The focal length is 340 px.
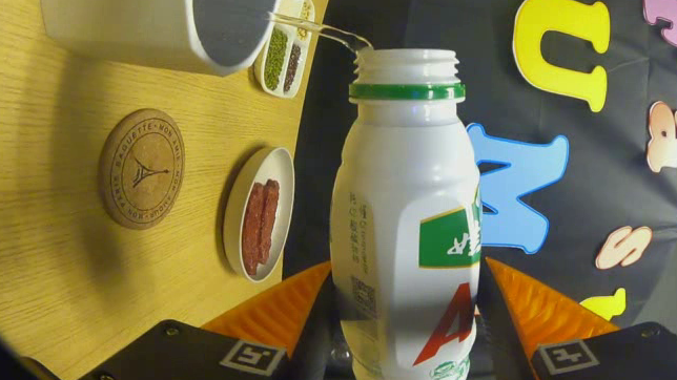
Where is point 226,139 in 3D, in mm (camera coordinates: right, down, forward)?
(-116, -54, 337)

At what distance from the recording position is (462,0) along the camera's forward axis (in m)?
0.59

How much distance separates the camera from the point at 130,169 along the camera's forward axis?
196mm

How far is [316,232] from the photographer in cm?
77.5

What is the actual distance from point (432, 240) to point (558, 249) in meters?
0.83

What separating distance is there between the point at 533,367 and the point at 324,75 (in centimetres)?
69.1

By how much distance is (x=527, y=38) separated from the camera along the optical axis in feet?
1.97

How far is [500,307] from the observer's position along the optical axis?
0.10 meters

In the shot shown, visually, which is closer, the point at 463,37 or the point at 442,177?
the point at 442,177

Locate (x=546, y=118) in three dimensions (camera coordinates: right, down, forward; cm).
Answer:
(45.5, -17.1, 64.6)

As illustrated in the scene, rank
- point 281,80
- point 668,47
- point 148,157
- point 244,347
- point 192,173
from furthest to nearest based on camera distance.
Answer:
point 668,47, point 281,80, point 192,173, point 148,157, point 244,347

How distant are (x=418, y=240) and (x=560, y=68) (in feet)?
2.51

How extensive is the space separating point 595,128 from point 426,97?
0.80m

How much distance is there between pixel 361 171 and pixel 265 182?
0.33m

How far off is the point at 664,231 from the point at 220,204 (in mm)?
1133

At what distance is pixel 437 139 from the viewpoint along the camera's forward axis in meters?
0.09

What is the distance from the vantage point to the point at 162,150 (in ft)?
0.75

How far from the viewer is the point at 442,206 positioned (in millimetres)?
94

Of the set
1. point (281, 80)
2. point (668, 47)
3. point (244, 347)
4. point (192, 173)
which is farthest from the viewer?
point (668, 47)

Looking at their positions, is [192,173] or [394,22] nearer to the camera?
[192,173]

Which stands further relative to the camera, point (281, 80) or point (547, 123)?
point (547, 123)

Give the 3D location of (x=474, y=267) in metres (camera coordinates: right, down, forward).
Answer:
(0.042, 0.030, 0.103)

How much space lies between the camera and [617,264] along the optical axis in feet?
2.39
